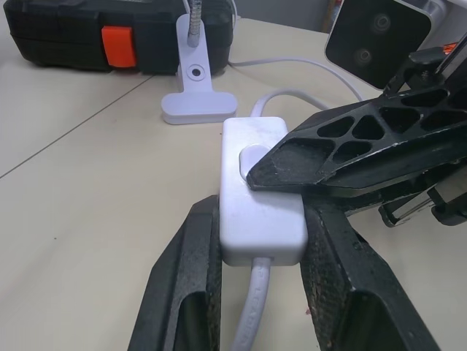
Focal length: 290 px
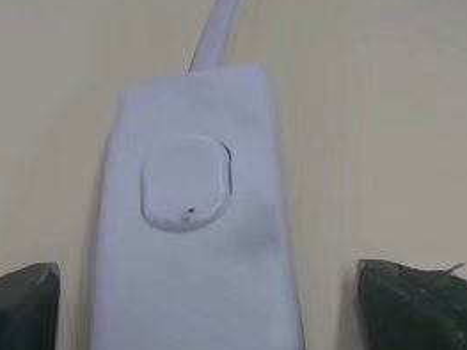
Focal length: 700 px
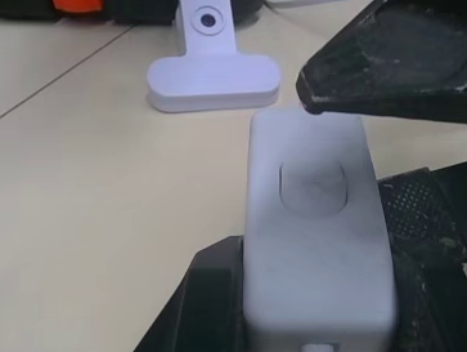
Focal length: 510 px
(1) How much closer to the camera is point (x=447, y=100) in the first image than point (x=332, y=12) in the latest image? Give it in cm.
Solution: 29.6 cm
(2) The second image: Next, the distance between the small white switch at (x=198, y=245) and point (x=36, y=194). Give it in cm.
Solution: approximately 4.2 cm
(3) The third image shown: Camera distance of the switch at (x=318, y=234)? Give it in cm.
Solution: approximately 8.2 cm
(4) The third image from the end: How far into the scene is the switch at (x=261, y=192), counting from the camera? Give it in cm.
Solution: approximately 8.1 cm
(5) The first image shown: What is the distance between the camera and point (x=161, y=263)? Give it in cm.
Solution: approximately 6.6 cm
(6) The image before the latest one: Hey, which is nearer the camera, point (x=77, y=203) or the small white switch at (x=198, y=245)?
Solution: the small white switch at (x=198, y=245)
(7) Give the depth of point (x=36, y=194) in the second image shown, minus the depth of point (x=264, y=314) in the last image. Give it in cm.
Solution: 4.5 cm
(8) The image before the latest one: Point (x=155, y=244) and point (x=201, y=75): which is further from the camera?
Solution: point (x=201, y=75)
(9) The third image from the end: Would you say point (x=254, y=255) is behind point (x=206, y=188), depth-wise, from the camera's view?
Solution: no
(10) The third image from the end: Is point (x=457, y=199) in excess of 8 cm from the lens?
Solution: yes
